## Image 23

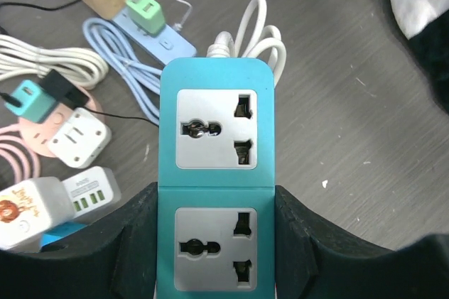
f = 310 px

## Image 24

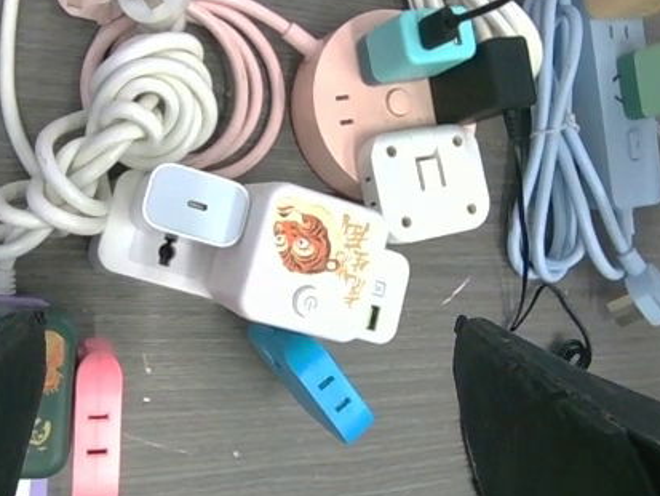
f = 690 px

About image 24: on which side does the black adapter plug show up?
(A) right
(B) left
A
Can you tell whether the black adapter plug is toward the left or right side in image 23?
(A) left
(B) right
A
